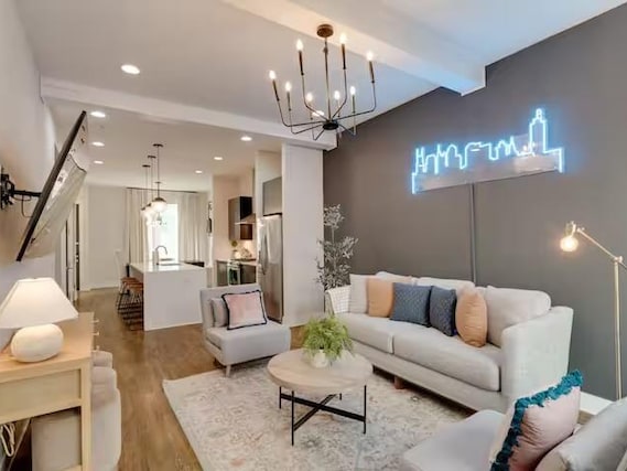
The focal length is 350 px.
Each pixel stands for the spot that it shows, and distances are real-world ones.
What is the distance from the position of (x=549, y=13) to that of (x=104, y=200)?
10275 millimetres

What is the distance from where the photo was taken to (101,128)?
15.9 feet

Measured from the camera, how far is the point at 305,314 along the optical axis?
18.4 ft

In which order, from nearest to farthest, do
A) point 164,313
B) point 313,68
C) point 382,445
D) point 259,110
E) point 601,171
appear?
point 382,445
point 601,171
point 313,68
point 259,110
point 164,313

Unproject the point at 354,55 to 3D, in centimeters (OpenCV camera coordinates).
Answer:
(39, -169, 333)

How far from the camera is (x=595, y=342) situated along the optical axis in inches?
111

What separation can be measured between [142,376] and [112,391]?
1.57 m

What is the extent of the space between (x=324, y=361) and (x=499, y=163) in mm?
2541

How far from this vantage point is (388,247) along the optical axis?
15.6 ft

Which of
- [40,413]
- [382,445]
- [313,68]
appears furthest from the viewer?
[313,68]

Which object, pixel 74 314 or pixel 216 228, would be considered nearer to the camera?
pixel 74 314

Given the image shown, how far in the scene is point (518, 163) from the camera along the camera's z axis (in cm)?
329

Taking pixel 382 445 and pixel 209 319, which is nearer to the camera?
pixel 382 445

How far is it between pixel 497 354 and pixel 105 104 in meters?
4.50

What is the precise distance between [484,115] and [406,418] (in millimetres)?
2961

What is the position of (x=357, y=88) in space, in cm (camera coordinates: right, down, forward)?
(51, -168, 405)

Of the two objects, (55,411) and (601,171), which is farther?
(601,171)

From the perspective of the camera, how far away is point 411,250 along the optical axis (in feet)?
14.5

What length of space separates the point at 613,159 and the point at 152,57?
397 centimetres

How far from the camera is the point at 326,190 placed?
5901 millimetres

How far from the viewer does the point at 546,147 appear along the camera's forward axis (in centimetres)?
310

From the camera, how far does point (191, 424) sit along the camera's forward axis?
261cm

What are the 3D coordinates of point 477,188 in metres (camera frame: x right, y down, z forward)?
(1.71, -0.49, 3.65)
